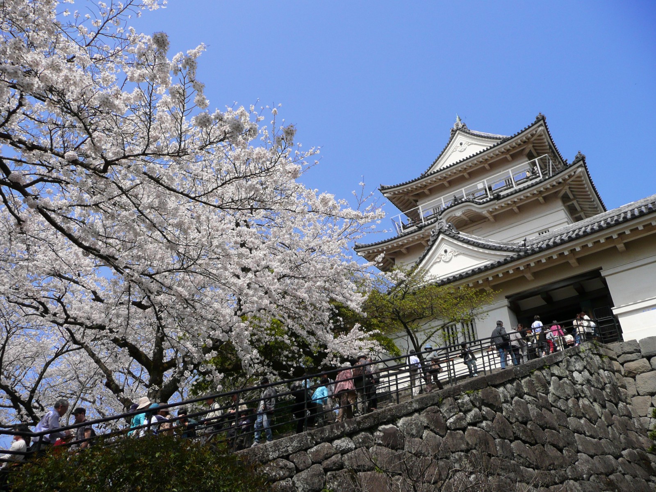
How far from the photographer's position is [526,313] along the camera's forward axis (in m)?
17.6

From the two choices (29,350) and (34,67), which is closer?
(34,67)

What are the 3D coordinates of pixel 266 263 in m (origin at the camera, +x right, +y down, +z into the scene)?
(-1.45, 0.40, 10.93)

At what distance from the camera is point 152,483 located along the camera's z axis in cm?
481

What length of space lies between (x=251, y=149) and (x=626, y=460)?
10.3 metres

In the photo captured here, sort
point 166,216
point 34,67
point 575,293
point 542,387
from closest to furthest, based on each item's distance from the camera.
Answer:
point 34,67, point 166,216, point 542,387, point 575,293

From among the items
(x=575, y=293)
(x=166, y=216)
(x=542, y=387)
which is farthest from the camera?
(x=575, y=293)

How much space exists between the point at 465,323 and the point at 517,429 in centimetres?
641

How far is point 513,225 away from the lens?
829 inches

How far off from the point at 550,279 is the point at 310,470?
10866 mm

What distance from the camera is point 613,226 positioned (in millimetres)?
12531

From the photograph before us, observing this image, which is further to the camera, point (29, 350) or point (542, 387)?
point (29, 350)

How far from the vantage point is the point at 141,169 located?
680cm

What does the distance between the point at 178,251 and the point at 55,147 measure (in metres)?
2.45

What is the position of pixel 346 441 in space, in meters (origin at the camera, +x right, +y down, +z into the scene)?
(0.29, 2.99, 7.08)

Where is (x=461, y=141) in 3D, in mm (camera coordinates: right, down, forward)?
(7841, -6131, 27188)

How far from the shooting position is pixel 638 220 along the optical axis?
40.1 ft

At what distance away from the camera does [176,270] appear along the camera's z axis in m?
7.92

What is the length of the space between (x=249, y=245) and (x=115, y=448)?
21.9 ft

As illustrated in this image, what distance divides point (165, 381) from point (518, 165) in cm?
1793

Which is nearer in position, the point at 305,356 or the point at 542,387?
the point at 542,387

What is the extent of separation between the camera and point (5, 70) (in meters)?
5.19

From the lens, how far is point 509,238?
818 inches
